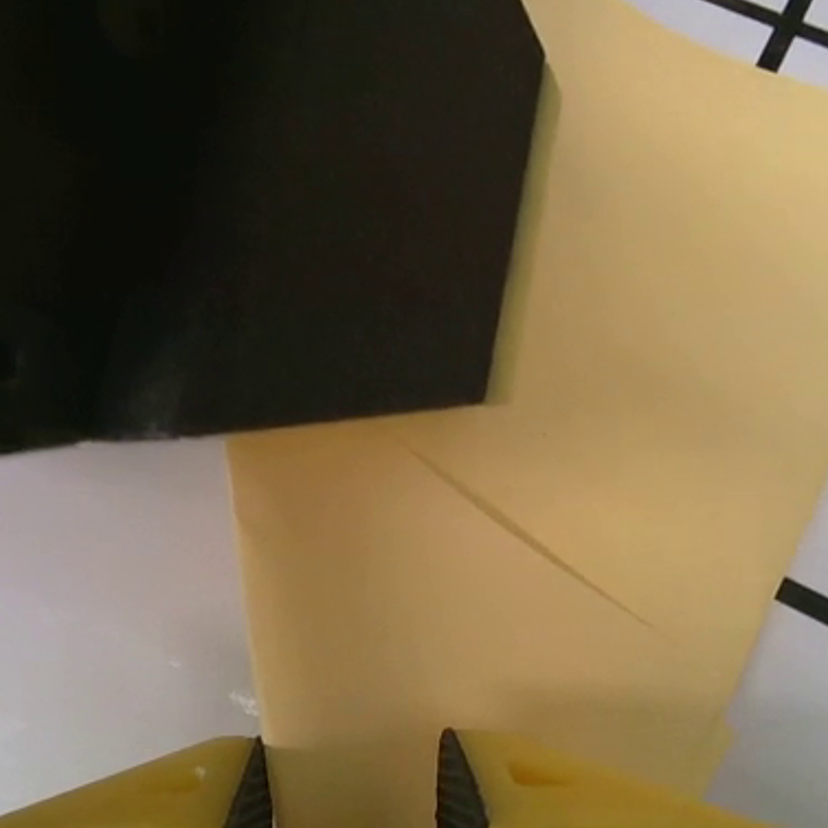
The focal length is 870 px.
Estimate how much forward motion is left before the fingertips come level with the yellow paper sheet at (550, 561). 3.9 cm.
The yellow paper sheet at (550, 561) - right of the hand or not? Yes.
